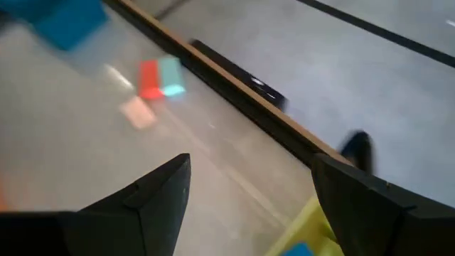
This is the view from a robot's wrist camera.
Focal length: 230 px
**Tell me if the light blue-green block located at (173,85) would slide into a 0.07 metres opening without touching the sides. Return JSON.**
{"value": true}

